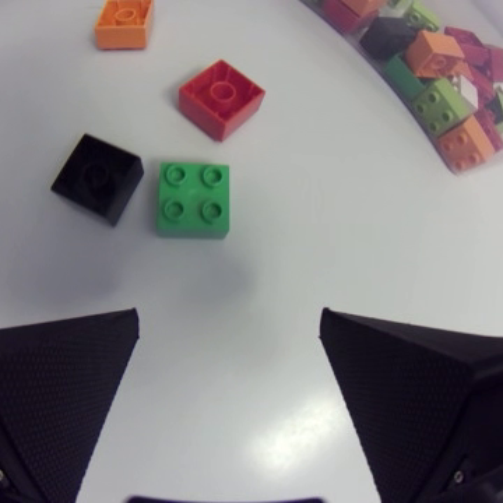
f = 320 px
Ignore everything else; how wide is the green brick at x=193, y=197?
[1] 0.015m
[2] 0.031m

[2] 0.031m

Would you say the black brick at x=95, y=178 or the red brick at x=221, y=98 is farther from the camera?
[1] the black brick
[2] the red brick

[2] the red brick

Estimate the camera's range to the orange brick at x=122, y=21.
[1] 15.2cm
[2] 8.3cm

[1] 15.2cm

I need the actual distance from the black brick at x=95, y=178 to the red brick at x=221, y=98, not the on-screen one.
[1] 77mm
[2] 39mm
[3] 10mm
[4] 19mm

[1] 77mm

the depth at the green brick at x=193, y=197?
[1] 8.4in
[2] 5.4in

[2] 5.4in

